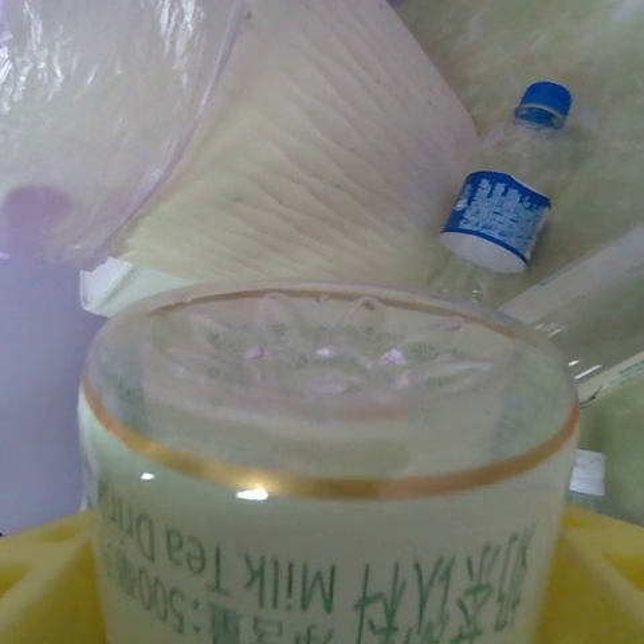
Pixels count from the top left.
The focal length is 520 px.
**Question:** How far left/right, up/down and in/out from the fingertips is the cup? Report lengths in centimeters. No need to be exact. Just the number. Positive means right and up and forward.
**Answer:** 0, 3, -2

